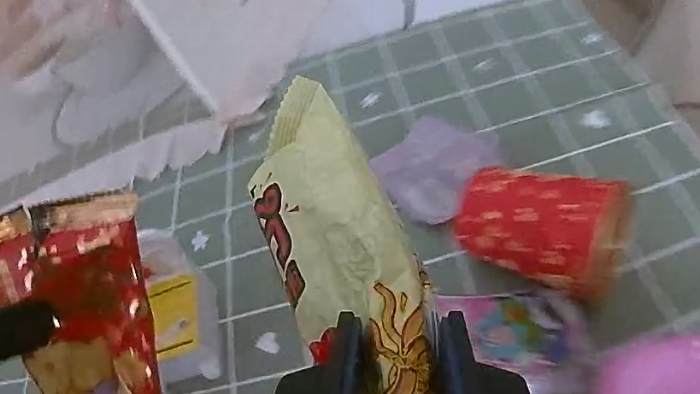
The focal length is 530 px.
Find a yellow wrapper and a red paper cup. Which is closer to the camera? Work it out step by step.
Yellow wrapper: pixel (332, 231), depth ~ 13.7 cm
Red paper cup: pixel (560, 231), depth ~ 24.3 cm
Compare the depths: 13.7 < 24.3
Closer to the camera: yellow wrapper
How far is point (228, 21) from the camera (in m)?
0.478
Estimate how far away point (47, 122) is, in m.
0.563
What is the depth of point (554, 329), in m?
0.256
